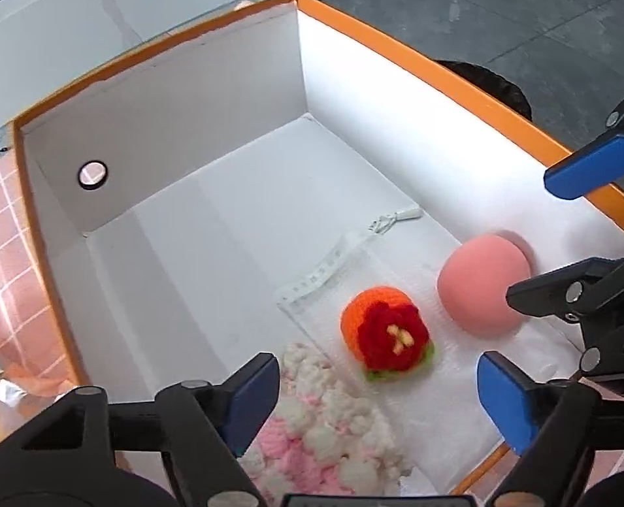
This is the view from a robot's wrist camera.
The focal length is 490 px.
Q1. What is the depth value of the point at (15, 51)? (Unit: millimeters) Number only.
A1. 1079

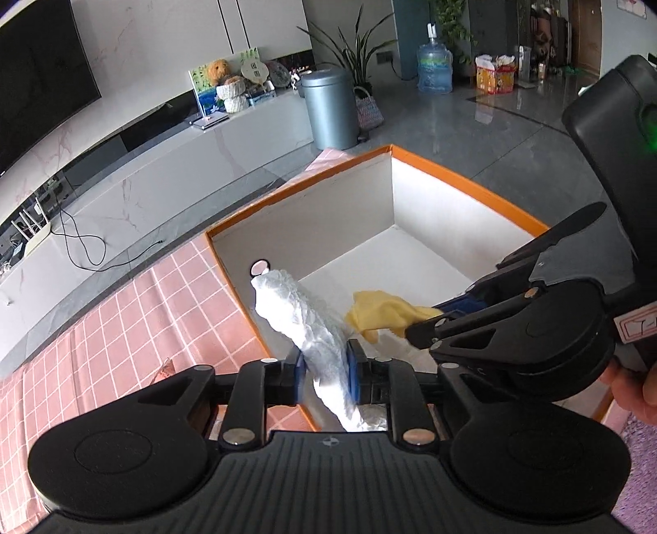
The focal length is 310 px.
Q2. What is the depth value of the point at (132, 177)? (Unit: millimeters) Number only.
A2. 1057

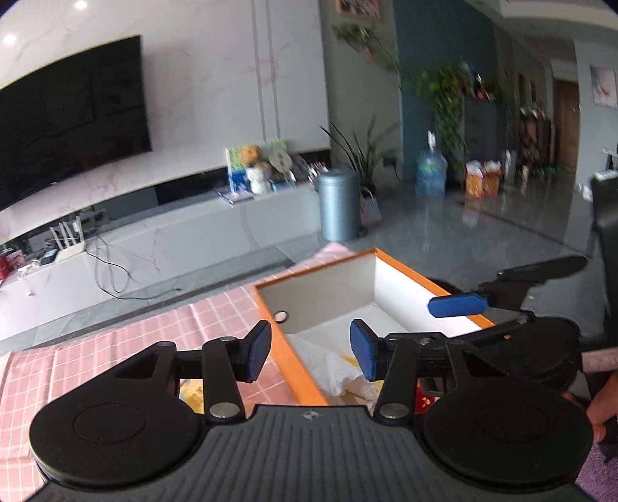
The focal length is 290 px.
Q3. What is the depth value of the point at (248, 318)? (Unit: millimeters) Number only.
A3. 484

